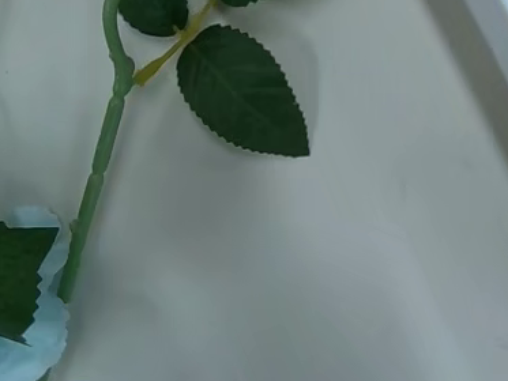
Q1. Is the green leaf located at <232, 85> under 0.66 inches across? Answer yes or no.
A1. no

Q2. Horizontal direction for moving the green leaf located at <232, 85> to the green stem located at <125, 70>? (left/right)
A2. left

